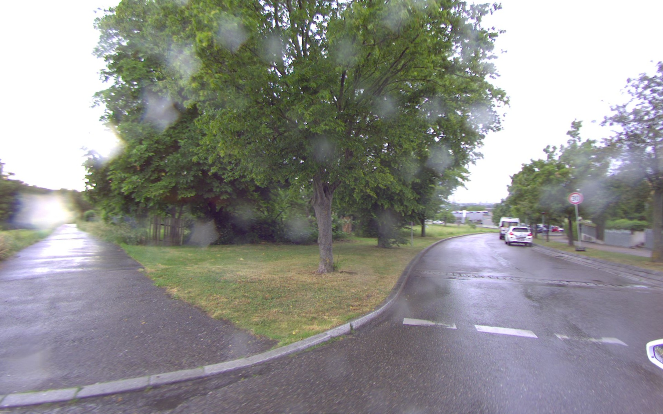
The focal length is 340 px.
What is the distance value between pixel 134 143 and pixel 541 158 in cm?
2275

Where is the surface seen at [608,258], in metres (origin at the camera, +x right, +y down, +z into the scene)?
(10.11, 1.73, 12.50)

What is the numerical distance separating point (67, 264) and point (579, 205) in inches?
923

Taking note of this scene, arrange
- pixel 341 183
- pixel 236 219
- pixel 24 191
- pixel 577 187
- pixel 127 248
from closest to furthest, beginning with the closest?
pixel 127 248
pixel 341 183
pixel 236 219
pixel 577 187
pixel 24 191

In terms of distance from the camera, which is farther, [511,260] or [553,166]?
[553,166]

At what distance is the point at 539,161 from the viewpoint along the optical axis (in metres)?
22.0

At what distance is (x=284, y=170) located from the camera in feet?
19.3

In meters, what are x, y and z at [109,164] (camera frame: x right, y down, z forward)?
(-8.89, -1.72, 13.49)

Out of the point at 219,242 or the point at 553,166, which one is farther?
the point at 553,166

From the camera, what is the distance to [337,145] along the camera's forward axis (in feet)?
24.8

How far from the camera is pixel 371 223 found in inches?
1049

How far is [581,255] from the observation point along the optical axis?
48.0ft

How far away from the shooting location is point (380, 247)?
555 inches

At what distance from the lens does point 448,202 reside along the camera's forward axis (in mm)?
32513

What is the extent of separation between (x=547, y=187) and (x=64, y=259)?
73.1 feet

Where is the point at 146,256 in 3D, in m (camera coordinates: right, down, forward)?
(-4.43, 1.07, 8.05)

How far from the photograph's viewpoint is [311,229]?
18550mm

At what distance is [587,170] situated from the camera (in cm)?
1793

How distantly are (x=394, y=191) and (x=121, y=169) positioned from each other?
1020 centimetres

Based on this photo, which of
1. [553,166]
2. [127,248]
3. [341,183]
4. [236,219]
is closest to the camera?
[127,248]

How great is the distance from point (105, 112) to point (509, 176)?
35096 millimetres

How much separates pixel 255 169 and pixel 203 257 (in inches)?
172

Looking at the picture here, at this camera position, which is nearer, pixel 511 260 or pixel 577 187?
pixel 511 260
